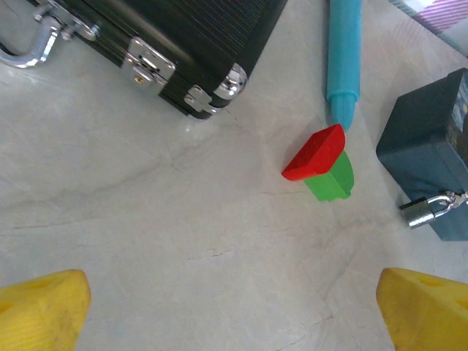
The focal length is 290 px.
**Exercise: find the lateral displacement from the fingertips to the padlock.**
0.212 m right

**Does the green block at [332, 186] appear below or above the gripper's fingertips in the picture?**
above

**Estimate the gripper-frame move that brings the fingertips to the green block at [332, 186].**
0.088 m right, 0.043 m down, 0.150 m forward

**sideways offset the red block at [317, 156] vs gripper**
0.071 m right

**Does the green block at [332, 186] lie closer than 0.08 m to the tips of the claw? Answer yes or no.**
no

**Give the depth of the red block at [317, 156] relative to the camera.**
0.234 m

